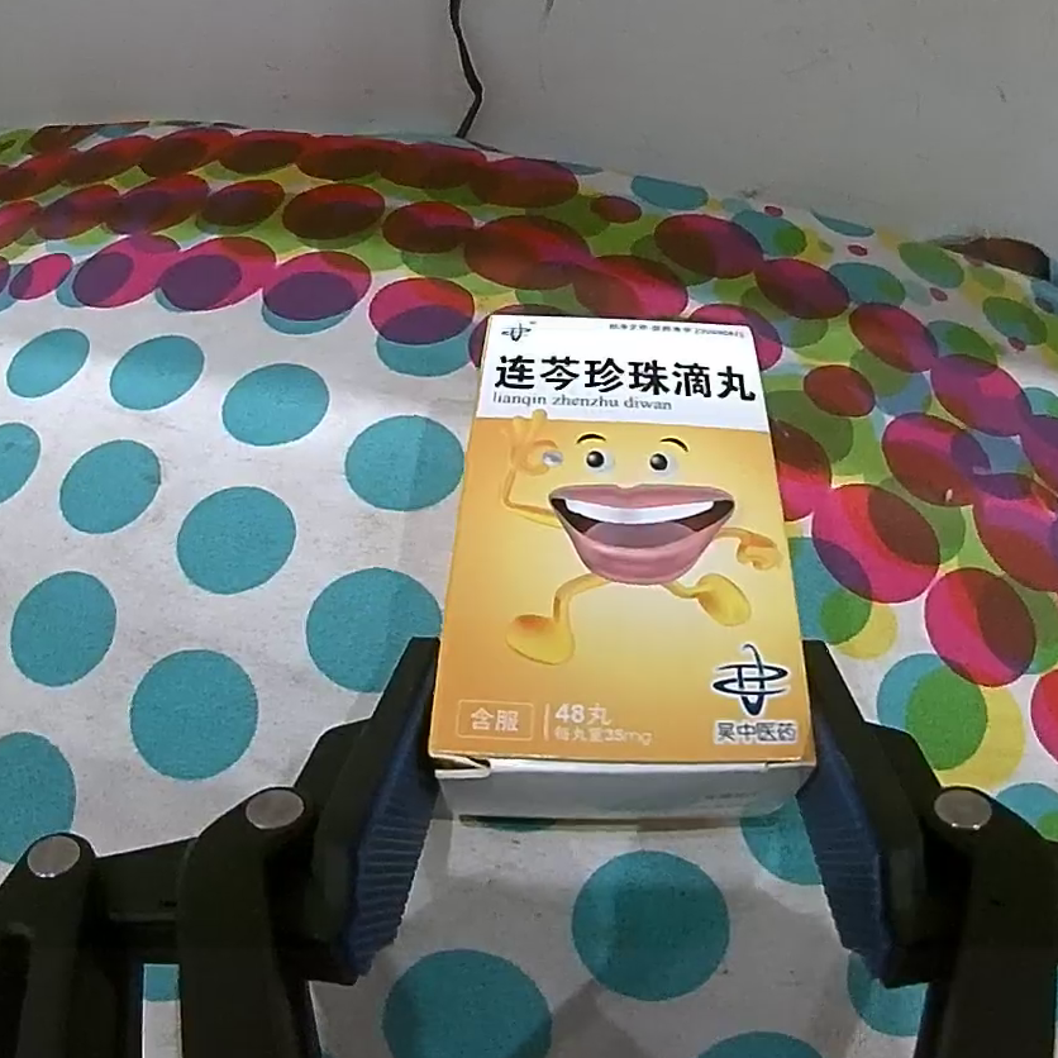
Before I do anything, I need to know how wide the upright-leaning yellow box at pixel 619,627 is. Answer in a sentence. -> I'd estimate 5.0 cm.
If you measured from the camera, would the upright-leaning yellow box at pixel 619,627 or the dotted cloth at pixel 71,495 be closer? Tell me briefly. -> Going with the upright-leaning yellow box.
